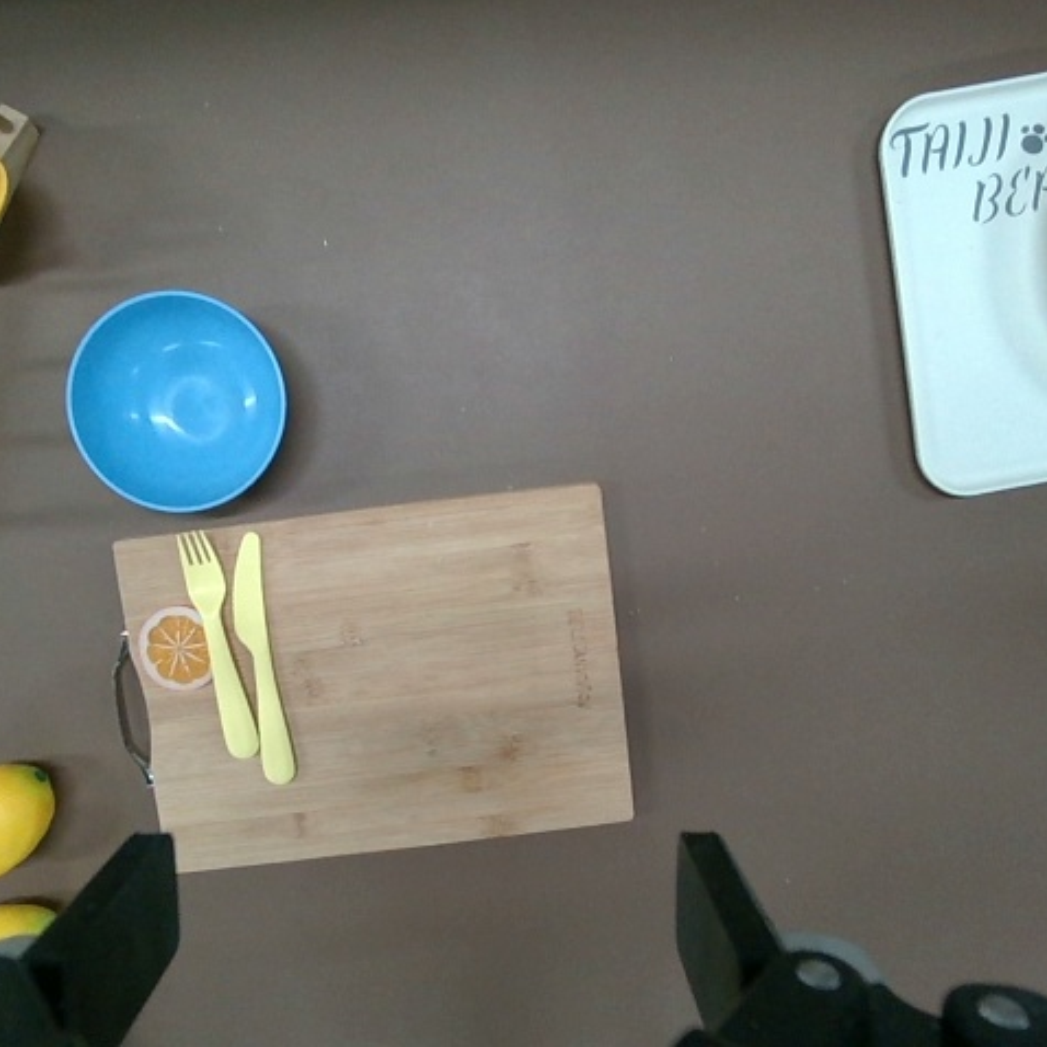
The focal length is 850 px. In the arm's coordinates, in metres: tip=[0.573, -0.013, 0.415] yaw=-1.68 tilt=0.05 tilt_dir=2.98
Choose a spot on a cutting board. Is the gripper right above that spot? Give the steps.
Cutting board: pixel (443, 631)
Spot straight below the gripper: (468, 542)
Gap right in the picture ≈ -0.018 m
Gap up in the picture ≈ -0.060 m
Picture right, in the arm's axes = (cos(yaw), sin(yaw)) = (cos(-1.68), sin(-1.68)) = (-0.109, -0.994)
Picture up, in the arm's axes = (-sin(yaw), cos(yaw)) = (0.994, -0.109)
Move = gap right × picture right + gap up × picture up = -0.018 × (-0.109, -0.994) + (-0.060) × (0.994, -0.109) = (-0.058, 0.024) m
Goal = tip + move = (0.573, -0.013) + (-0.058, 0.024) = (0.515, 0.011) m
Distance to move = √((-0.058)² + 0.024²) = 0.063 m
Lined up (within 0.02 m)? 0.063 ≥ 0.02, so no
